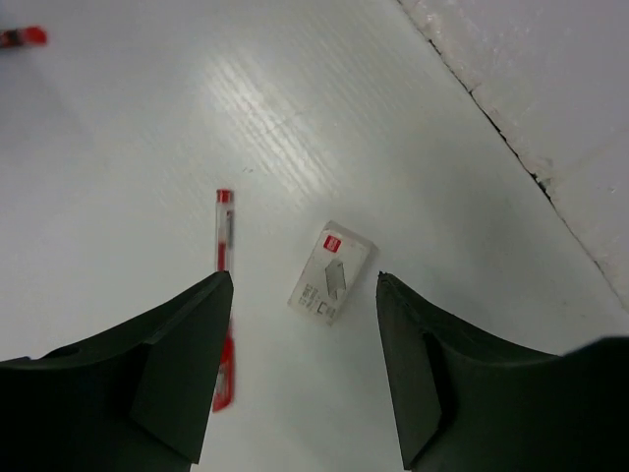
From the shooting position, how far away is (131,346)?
0.08 metres

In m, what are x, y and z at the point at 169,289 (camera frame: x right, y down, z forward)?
(-0.099, 0.035, 0.256)

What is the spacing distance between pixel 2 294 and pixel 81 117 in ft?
0.47

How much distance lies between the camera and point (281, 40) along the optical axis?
0.22 meters

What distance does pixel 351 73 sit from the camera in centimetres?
22.1

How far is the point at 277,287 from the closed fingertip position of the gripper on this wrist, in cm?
10.0

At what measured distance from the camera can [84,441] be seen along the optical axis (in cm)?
6.3

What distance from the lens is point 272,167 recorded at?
23.5 cm

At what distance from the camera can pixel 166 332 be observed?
0.09 metres

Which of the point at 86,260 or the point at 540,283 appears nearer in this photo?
the point at 540,283

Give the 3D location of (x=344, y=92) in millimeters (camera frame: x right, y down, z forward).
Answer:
(15, -83, 223)

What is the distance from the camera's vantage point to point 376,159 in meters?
0.23

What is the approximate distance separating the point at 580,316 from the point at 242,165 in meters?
0.22

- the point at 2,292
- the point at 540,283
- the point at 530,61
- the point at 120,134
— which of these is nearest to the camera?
the point at 530,61

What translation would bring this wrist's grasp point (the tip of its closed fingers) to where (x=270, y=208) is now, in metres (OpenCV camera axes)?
(-0.023, -0.036, 0.089)

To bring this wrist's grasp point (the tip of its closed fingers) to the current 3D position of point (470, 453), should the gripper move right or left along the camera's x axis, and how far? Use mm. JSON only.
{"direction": "right", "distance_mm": 33}

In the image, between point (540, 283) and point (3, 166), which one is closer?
point (540, 283)

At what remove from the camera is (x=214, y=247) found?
0.25m

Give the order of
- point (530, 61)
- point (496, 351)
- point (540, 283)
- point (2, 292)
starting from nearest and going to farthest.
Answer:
point (496, 351) < point (530, 61) < point (540, 283) < point (2, 292)

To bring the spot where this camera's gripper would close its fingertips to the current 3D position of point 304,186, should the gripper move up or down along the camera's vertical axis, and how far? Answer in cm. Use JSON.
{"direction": "up", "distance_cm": 4.9}

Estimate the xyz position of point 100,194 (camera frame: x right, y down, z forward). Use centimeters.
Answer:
(-14.4, -2.8, 25.2)

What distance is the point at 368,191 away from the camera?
0.23 meters

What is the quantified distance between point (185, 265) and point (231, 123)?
9.6 cm

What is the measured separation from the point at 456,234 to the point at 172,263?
18.0 cm

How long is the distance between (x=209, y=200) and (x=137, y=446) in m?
0.18

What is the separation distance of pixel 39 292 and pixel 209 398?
218 mm
